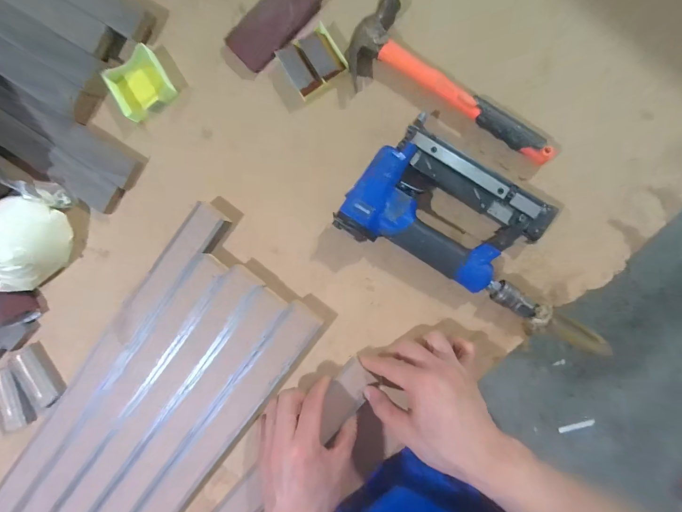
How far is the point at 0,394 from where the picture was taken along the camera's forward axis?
1.384ft

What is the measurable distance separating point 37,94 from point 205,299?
337 mm

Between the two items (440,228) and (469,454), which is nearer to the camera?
(469,454)

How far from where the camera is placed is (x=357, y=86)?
0.370m

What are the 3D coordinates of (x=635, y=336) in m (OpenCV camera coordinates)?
(1.004, 0.274, 1.085)

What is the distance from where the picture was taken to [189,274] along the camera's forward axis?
380 millimetres

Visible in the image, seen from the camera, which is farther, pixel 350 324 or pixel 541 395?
pixel 541 395

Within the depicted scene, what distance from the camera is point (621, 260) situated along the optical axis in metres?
0.330

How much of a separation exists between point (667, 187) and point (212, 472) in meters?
0.596

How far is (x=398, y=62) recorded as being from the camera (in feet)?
1.138

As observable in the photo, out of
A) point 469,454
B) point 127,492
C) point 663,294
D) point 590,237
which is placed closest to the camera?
point 469,454

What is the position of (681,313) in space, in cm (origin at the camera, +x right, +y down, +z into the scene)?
(117.2, 19.6, 109.3)

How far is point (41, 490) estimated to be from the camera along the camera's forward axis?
15.85 inches

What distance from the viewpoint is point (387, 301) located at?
36.7cm

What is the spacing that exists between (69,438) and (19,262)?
0.225 m

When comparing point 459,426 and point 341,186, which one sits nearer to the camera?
point 459,426

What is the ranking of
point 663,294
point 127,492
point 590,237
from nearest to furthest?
point 590,237 → point 127,492 → point 663,294

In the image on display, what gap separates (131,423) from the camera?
38.1 cm

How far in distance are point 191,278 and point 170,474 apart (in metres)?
0.231

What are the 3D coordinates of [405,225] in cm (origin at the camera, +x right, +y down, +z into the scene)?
(6.8, -3.2, 33.7)

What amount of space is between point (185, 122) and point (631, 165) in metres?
0.509

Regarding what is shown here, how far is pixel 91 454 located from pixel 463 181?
54.4 cm

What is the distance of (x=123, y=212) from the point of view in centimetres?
41.3
